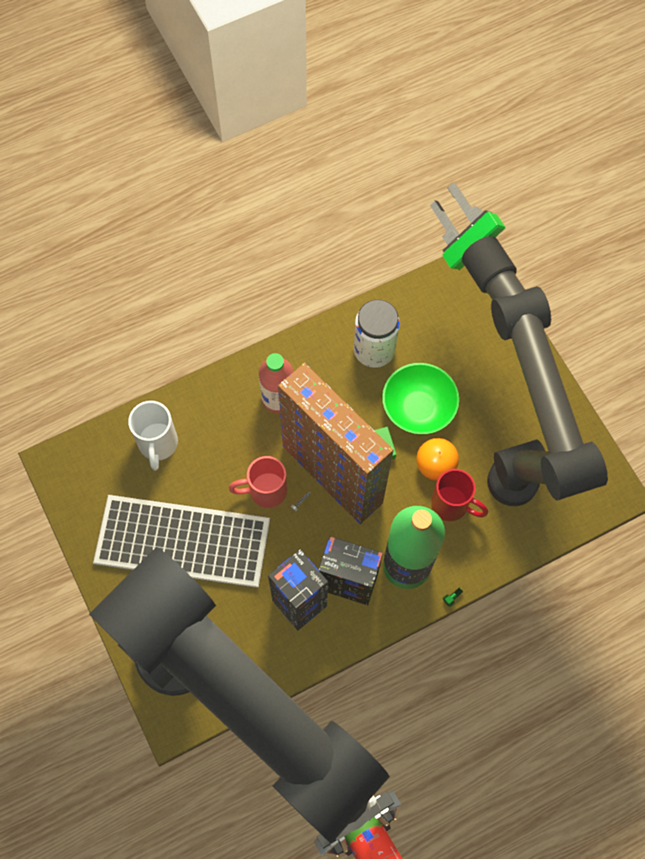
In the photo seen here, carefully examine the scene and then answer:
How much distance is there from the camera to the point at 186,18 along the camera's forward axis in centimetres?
294.9

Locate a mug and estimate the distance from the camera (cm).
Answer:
(151, 426), 216.0 cm

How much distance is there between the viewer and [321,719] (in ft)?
8.839

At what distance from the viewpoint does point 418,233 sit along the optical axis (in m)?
3.141

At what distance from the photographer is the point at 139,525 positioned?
2.081 metres

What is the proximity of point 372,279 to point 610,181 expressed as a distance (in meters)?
0.737

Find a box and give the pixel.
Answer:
[350, 570]

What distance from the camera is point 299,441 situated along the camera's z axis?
2019mm

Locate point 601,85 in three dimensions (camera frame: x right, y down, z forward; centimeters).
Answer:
(80.7, -99.6, 331.2)

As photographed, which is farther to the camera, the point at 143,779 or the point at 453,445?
the point at 143,779

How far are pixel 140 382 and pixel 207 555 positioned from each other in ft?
3.355

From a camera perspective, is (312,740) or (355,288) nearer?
(312,740)

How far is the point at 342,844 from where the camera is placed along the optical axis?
1647 mm

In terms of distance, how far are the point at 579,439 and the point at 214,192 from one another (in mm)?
1719

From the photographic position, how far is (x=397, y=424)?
2.122m

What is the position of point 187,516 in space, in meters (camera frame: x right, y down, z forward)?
(-0.246, 0.158, 2.087)

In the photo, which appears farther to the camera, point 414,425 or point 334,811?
point 414,425

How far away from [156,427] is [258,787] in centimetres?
97.3

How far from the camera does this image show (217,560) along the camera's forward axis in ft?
6.756
